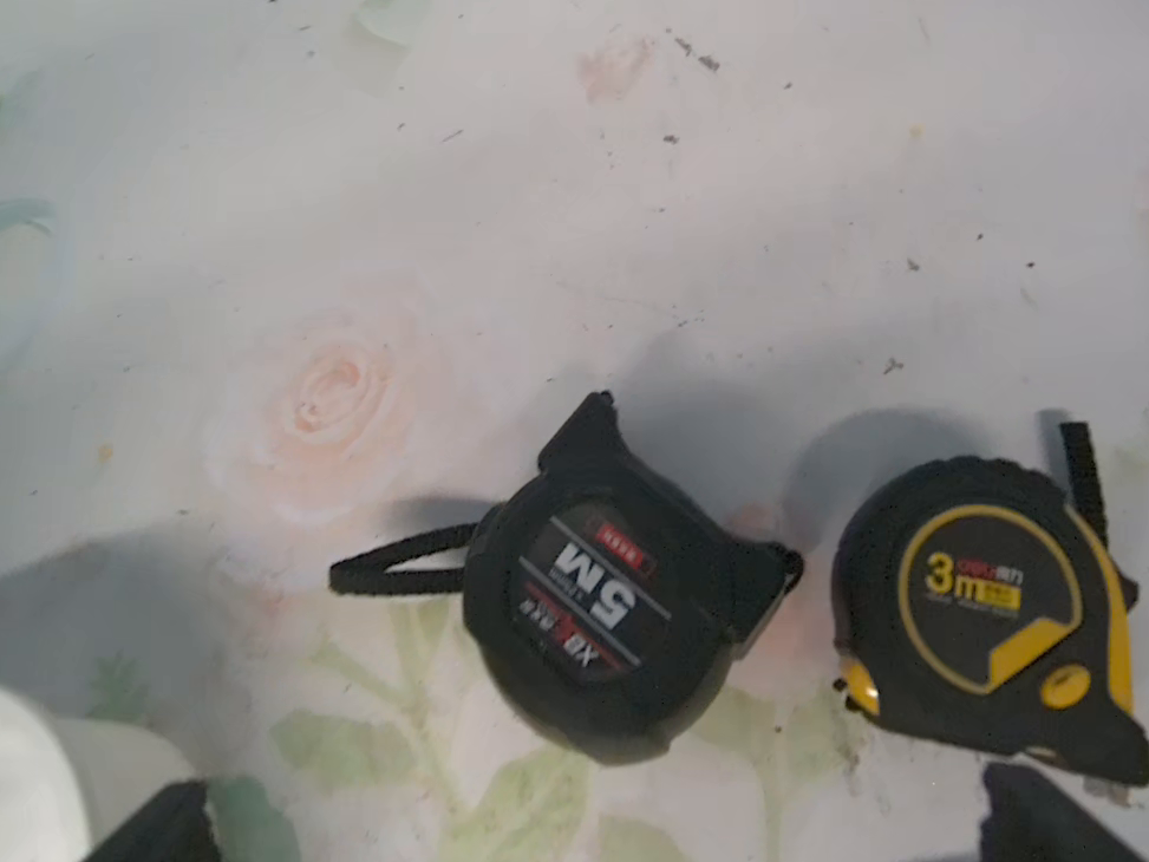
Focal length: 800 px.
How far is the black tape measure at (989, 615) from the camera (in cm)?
16.9
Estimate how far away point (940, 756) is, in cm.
20.1
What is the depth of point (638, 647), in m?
0.185
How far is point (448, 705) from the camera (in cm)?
23.1
